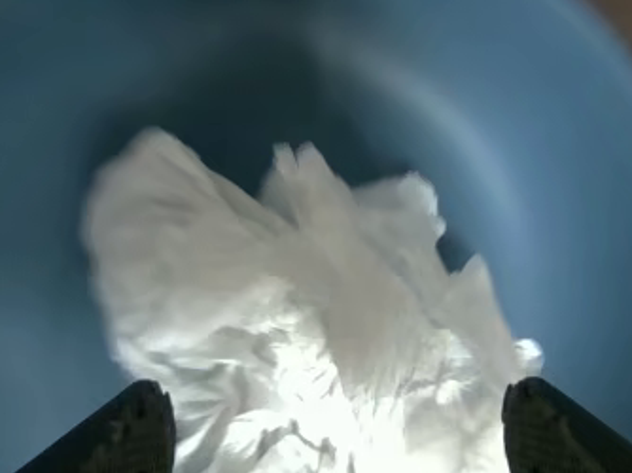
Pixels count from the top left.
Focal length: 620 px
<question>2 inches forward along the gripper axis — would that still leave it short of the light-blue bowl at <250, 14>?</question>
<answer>yes</answer>
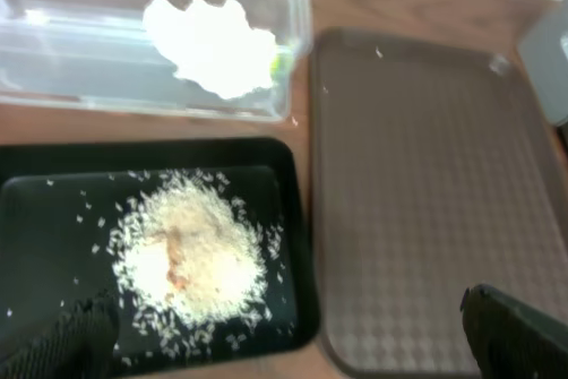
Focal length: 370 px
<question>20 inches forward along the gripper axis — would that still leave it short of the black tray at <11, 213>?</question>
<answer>no</answer>
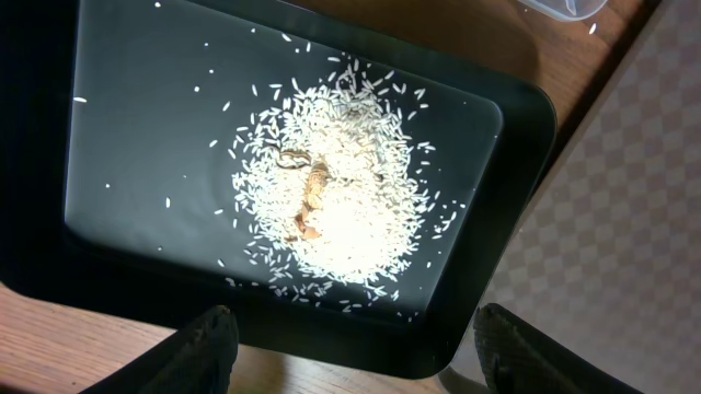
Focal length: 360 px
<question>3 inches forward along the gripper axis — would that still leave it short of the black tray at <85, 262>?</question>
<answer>yes</answer>
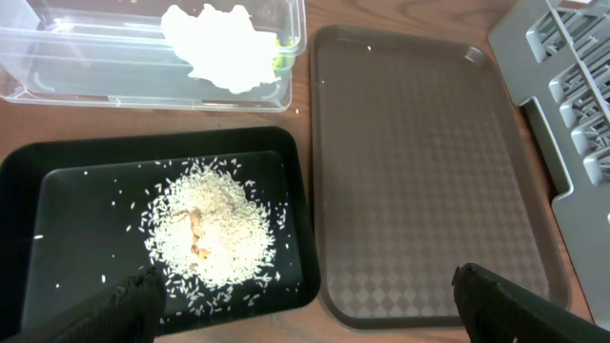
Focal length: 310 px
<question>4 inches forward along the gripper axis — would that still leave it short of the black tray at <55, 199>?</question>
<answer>yes</answer>
